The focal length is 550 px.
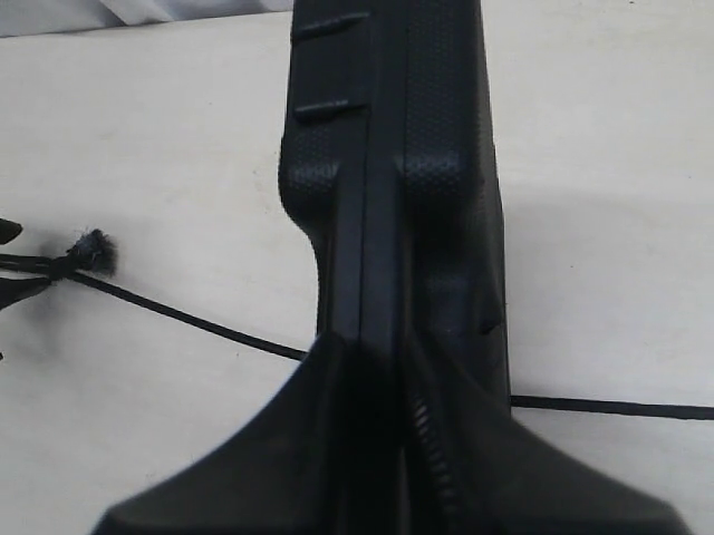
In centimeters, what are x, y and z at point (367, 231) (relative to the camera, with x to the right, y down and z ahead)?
(0.2, -0.2, 11.1)

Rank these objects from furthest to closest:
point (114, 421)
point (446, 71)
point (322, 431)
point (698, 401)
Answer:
point (114, 421), point (698, 401), point (446, 71), point (322, 431)

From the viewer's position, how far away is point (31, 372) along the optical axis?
419 mm

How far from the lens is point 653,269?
0.298 metres

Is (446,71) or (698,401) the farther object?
(698,401)

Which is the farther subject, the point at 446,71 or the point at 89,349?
the point at 89,349

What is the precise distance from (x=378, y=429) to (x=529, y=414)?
22.6 cm

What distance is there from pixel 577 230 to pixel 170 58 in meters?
0.348

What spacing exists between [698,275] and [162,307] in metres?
0.336

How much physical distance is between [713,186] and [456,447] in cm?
29.4

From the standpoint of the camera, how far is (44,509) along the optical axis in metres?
0.383

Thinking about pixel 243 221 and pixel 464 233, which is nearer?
pixel 464 233

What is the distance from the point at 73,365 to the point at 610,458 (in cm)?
36.1

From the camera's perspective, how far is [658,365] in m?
0.285

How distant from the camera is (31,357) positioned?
423mm

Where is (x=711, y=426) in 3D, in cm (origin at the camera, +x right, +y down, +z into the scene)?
(17.3, 9.0, 27.0)

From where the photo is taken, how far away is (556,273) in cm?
31.3

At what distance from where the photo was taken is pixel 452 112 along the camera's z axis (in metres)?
0.113

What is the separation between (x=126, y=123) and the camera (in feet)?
1.497

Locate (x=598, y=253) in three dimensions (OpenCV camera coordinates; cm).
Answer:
(13.5, 0.7, 30.8)

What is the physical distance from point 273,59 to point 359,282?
355 mm

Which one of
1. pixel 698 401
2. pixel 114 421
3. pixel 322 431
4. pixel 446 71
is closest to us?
pixel 322 431

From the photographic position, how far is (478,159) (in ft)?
0.369
